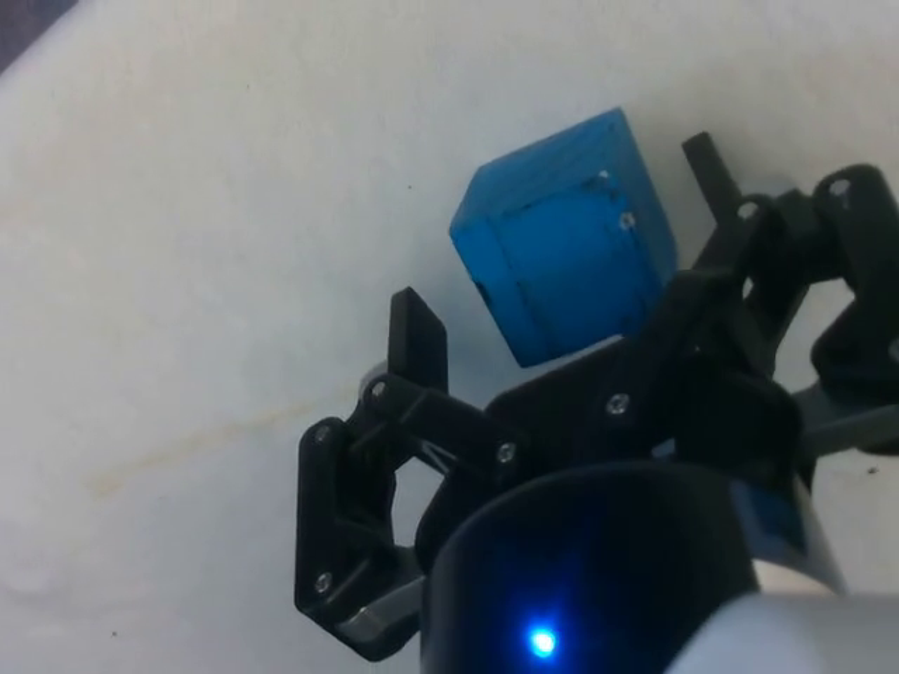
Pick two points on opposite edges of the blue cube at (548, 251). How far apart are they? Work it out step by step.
Real size ≈ 6.1 cm
Endpoints: (474, 282), (659, 206)
Size in the image = √((659 - 474)² + (282 - 206)²) = 200 px
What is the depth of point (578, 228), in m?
0.224
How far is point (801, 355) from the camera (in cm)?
29.0
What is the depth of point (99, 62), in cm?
28.3
